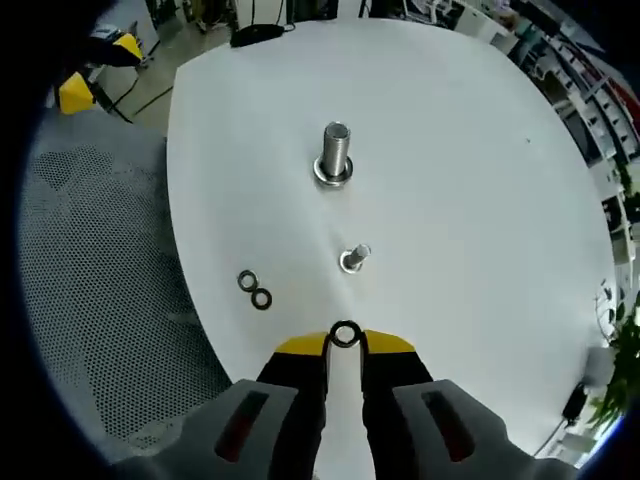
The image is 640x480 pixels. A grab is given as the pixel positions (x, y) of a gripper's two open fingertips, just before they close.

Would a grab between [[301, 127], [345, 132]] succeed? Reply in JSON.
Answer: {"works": false, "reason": "slips"}

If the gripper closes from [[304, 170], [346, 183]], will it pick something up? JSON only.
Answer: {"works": false, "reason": "slips"}

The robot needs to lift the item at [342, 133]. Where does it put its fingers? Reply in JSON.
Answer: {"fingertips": [[309, 154], [359, 160]]}

